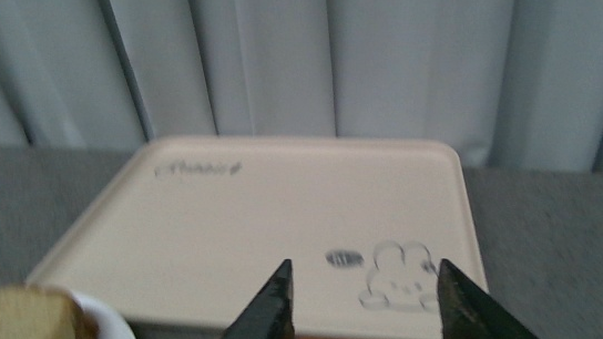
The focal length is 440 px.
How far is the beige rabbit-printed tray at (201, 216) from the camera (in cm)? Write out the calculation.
Real span ≈ 37.7 cm
Edges: (78, 221), (476, 245)
Span in pixels = √((476 - 78)² + (245 - 221)²) = 399 px
Depth = focal length · real span / span in pixels = 440 · 37.7 / 399 = 41.6 cm
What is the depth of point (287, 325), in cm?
8.6
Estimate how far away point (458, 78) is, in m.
0.452
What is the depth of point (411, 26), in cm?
43.2
